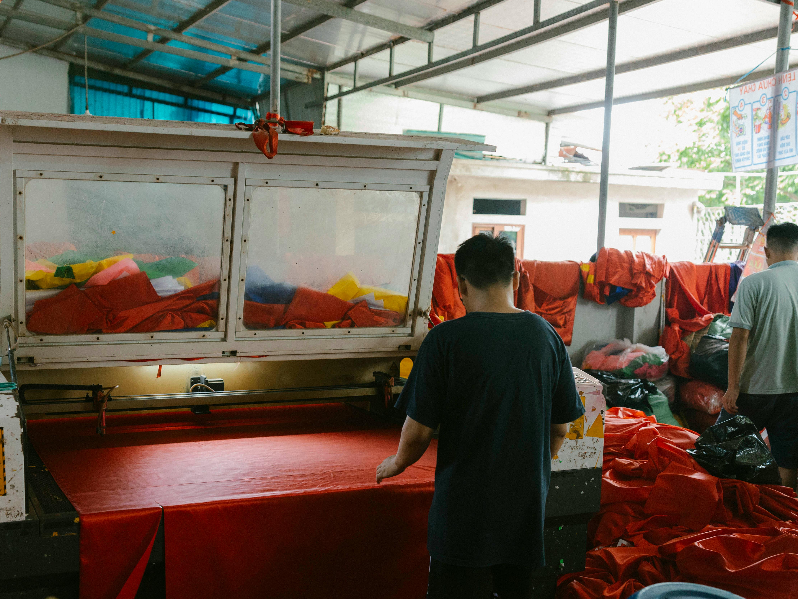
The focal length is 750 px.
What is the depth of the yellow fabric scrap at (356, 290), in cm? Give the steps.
Endpoints: (335, 283), (405, 313)
Real size ~ 36.1 cm
Size in pixels = sqrt((405 - 335)**2 + (313 - 283)**2) = 76 px
Depth = focal length * real size / size in pixels = 750 * 36.1 / 76 = 356.2 cm
